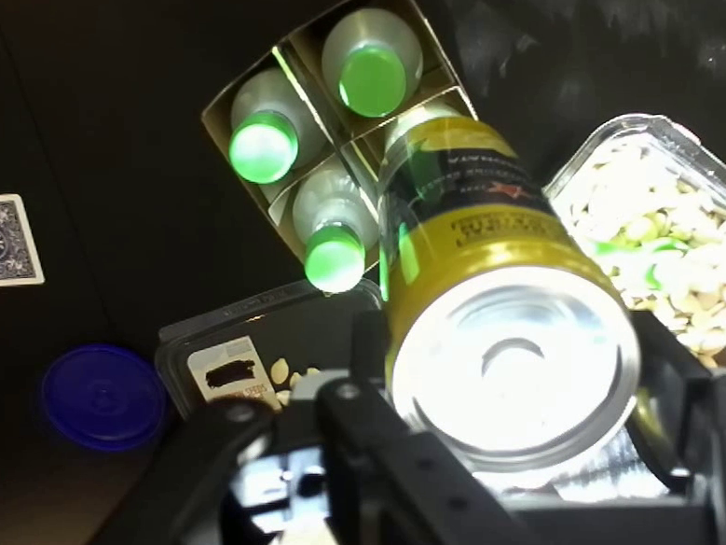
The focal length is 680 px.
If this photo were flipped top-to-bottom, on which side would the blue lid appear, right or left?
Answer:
Left.
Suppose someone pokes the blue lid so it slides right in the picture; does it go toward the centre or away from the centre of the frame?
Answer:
Toward the centre.
